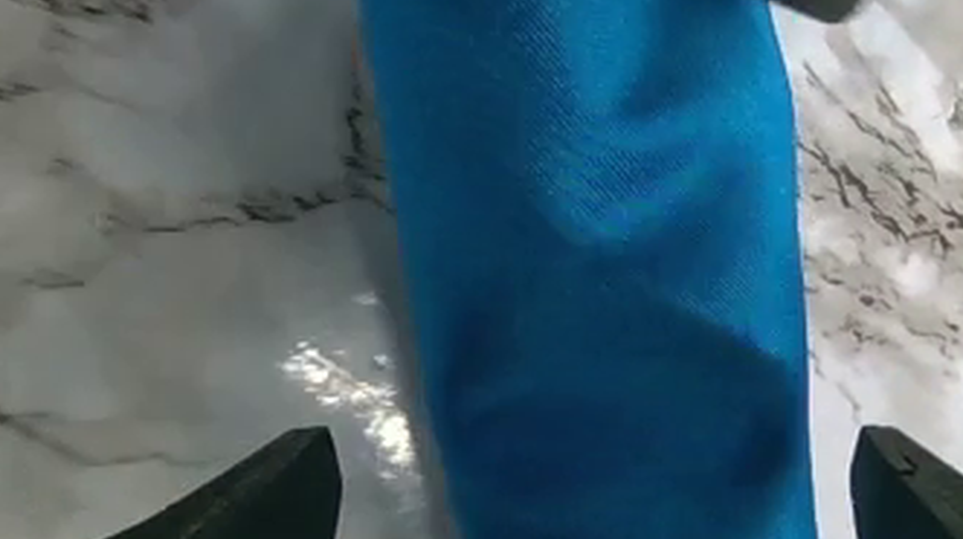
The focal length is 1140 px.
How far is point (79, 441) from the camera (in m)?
0.16
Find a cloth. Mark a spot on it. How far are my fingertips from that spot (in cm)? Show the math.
Where the fingertips would meet: pixel (590, 458), depth ≈ 14.9 cm
Cloth: pixel (581, 91), depth ≈ 14.3 cm
Ahead = object depth - fingertip depth = 14.3 - 14.9 = -0.6 cm
Right of the fingertips ≈ -0.1 cm
Down from the fingertips ≈ -4.7 cm
Distance = sqrt(ahead^2 + right^2 + down^2) = sqrt((-0.6)^2 + (-0.1)^2 + (-4.7)^2) = 4.7 cm
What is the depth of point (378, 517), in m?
0.19
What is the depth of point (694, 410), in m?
0.16
